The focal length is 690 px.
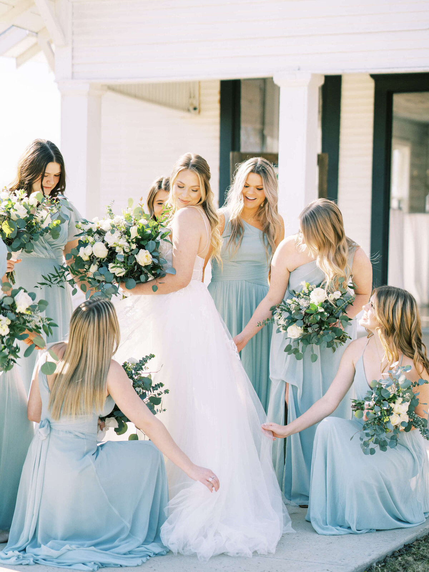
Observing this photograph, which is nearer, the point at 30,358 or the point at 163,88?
the point at 30,358

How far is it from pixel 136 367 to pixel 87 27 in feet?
19.7

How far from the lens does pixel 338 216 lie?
13.3 ft

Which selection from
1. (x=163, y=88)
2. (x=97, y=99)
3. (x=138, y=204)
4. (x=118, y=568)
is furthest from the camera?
(x=163, y=88)

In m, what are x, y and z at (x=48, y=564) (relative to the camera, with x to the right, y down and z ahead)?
(-0.73, 1.22, 3.04)

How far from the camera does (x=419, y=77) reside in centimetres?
892

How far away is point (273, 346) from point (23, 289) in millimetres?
1778

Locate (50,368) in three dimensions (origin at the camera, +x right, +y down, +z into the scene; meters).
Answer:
(-0.72, 0.36, 3.02)

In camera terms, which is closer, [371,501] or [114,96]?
[371,501]

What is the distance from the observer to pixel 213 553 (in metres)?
3.20

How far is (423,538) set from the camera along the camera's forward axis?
3615 millimetres

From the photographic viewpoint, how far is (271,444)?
3.73 metres

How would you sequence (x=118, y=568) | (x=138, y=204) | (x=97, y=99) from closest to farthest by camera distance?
(x=118, y=568) → (x=138, y=204) → (x=97, y=99)

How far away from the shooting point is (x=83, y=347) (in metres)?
3.16

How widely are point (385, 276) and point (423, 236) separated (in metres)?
1.79

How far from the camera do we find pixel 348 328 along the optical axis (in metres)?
4.41

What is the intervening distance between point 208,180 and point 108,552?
2.06 m

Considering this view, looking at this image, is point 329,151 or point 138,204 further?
point 329,151

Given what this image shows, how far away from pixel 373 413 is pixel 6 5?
7086 millimetres

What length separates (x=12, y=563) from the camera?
10.00 ft

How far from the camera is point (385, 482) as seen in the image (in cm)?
357

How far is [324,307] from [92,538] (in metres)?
1.79

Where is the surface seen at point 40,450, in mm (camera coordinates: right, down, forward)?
(-809, 764, 3217)
